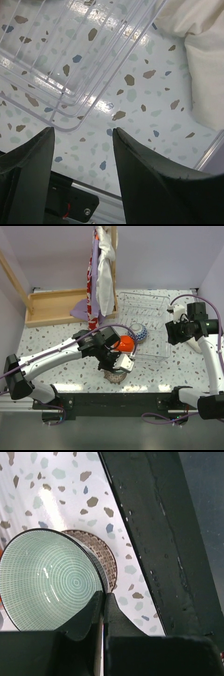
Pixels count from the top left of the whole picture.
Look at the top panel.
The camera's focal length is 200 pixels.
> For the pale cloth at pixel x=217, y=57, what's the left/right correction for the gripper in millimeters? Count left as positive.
-188
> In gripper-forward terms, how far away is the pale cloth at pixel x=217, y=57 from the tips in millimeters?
148
